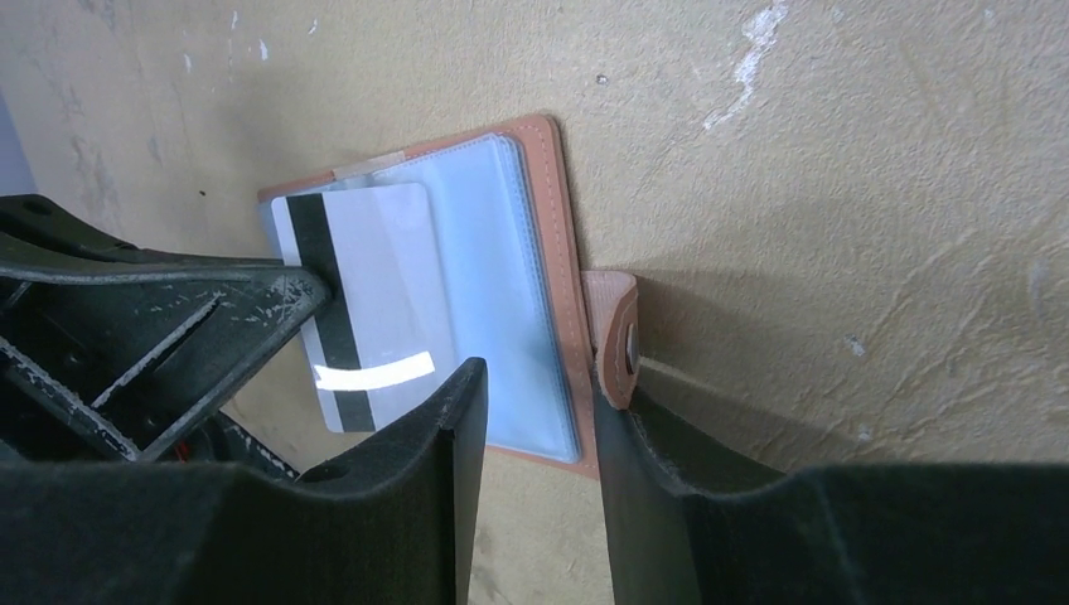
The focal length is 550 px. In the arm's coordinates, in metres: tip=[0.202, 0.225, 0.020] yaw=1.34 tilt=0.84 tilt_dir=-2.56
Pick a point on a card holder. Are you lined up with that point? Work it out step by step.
Card holder: at (552, 214)
Spot straight below the gripper: (551, 360)
Gap right in the image ~ -0.001 m
Gap up in the image ~ 0.041 m
Image right, in the arm's axes = (cos(yaw), sin(yaw)) = (cos(1.34), sin(1.34)) = (0.229, 0.973)
Image up, in the arm's axes = (-sin(yaw), cos(yaw)) = (-0.973, 0.229)
Move = gap right * image right + gap up * image up = -0.001 * (0.229, 0.973) + 0.041 * (-0.973, 0.229) = (-0.040, 0.008) m
New position = tip + move = (0.202, 0.225) + (-0.040, 0.008) = (0.162, 0.233) m
Distance to move = sqrt((-0.040)**2 + 0.008**2) = 0.041 m
Lined up (within 0.02 m)? 0.041 >= 0.02, so no
